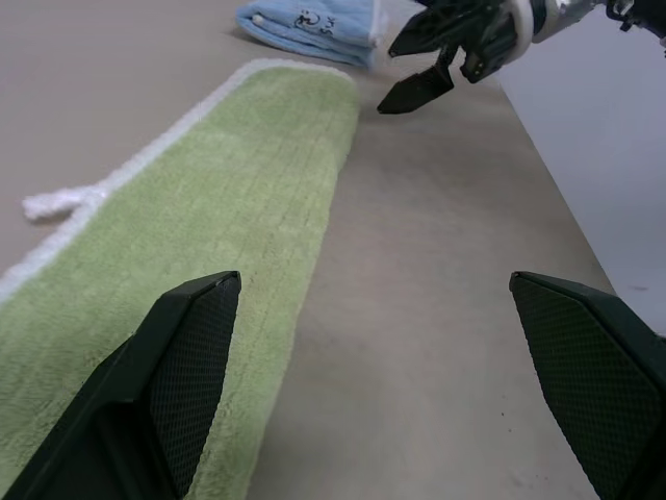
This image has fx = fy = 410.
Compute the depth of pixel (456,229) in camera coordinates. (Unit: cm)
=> 25
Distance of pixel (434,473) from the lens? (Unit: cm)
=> 14
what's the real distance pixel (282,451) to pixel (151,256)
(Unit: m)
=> 0.10
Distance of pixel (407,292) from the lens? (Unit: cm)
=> 20
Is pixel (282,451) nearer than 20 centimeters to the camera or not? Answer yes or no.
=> yes
